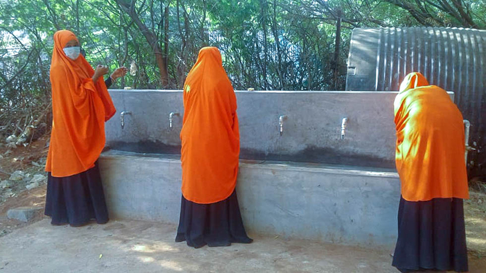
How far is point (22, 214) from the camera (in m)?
4.574
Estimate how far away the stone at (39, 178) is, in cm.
559.4
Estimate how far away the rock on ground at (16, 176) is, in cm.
565.6
